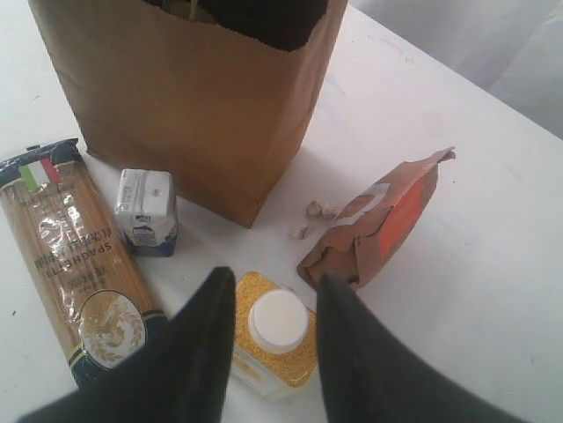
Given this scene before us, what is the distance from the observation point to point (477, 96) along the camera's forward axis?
2.138 ft

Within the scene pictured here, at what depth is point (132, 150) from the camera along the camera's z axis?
42.0 cm

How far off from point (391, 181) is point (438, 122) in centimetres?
25.9

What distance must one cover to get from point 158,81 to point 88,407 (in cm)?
27.8

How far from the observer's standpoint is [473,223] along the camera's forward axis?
53.5 cm

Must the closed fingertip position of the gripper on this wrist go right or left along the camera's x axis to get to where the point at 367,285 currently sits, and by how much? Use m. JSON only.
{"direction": "right", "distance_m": 0.095}

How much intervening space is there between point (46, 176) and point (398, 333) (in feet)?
1.28

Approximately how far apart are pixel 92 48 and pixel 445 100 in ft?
1.65

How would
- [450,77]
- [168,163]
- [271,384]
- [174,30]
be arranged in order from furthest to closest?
[450,77] > [168,163] > [271,384] > [174,30]

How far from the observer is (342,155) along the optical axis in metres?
0.57

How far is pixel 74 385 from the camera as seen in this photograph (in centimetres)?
37.3

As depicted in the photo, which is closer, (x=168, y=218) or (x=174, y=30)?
(x=174, y=30)

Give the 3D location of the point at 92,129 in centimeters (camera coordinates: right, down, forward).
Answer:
(-18.2, -6.0, 42.4)

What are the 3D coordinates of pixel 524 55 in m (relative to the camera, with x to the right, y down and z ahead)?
(0.380, -0.212, 0.682)

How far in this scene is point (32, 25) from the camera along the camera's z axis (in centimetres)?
59.3

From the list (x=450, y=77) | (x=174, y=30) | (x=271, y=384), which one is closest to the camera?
(x=174, y=30)

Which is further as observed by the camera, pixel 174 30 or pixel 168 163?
pixel 168 163

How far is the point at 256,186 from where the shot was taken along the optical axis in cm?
38.4

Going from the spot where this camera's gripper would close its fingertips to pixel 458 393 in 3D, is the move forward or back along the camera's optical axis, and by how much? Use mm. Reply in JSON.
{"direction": "back", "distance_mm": 50}

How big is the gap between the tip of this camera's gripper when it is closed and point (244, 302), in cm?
20.2

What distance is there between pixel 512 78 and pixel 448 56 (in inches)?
4.33

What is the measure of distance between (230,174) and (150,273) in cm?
14.6

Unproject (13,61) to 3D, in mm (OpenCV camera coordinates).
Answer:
(-338, -165, 555)

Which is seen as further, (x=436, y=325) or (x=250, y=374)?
(x=436, y=325)

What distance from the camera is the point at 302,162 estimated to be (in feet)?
1.81

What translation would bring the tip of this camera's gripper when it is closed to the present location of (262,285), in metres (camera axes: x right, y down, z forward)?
(-0.013, 0.039, 0.204)

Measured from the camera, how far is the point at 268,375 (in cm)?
30.5
